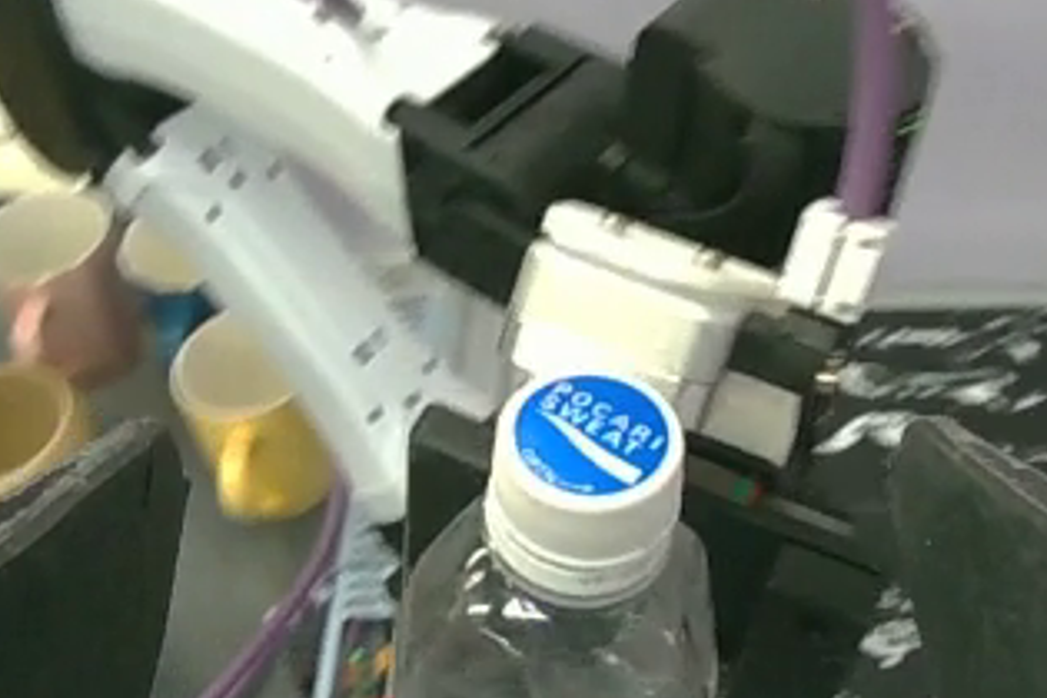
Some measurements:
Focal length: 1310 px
Q1. Where is the cap near column 583, row 496 vertically in the frame compared to the bottle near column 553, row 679, up or down?
A1. up

Q2. Is the cap near column 583, row 496 slimmer than 2 inches? Reply YES or NO.
A2. YES.

